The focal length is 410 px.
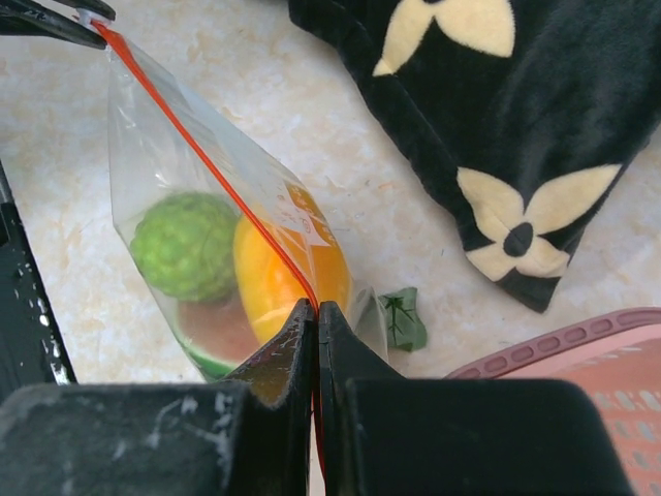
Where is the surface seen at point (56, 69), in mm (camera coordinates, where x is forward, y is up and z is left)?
(492, 224, 337)

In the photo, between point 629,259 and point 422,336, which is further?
point 629,259

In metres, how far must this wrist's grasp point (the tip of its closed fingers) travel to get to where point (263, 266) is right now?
0.076

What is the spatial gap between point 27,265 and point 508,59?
1.574 feet

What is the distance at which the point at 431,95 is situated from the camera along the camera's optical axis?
1.130ft

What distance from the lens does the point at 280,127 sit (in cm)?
45.4

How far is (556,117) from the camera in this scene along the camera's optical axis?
0.299 meters

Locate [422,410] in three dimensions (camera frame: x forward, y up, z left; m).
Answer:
(0.033, -0.013, -0.008)

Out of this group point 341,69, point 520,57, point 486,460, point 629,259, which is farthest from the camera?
point 341,69

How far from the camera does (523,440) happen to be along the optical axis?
3.1 cm

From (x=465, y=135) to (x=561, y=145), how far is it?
0.071 metres

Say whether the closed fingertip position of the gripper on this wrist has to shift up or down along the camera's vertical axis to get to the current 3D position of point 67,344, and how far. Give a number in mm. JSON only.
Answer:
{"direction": "down", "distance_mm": 69}

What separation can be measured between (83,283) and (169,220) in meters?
0.209

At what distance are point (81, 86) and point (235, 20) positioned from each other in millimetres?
206

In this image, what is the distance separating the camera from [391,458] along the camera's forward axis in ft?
0.101

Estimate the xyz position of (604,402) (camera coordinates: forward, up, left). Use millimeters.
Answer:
(293, -111, -201)

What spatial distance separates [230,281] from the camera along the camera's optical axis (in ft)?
0.835

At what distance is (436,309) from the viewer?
0.383 metres

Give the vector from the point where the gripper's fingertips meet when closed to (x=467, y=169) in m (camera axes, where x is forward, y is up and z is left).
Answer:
(0.182, 0.087, -0.116)

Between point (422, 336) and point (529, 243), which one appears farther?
point (422, 336)

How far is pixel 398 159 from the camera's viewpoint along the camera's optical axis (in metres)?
0.436

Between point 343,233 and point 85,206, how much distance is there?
10.94 inches

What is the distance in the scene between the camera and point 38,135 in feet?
1.511

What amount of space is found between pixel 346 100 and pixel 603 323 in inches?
13.94

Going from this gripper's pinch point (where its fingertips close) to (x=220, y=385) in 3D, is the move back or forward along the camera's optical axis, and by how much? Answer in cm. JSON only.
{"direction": "back", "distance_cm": 11.5}

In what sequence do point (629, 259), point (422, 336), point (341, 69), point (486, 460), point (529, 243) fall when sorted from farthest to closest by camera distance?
point (341, 69) > point (629, 259) > point (422, 336) > point (529, 243) > point (486, 460)
